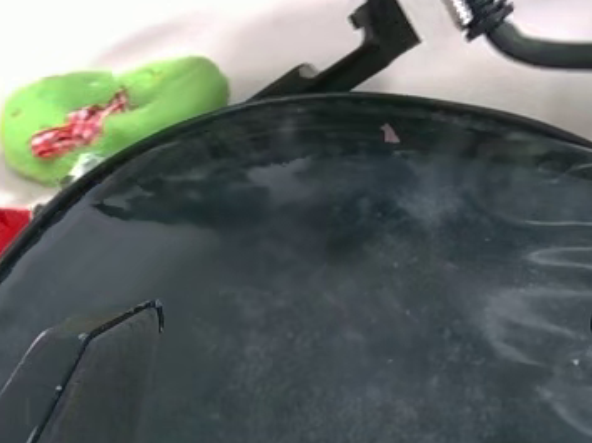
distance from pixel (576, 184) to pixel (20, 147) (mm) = 192
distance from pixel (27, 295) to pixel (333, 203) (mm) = 88
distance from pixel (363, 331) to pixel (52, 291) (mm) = 84
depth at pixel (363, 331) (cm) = 16
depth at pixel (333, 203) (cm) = 20
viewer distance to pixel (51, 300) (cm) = 18
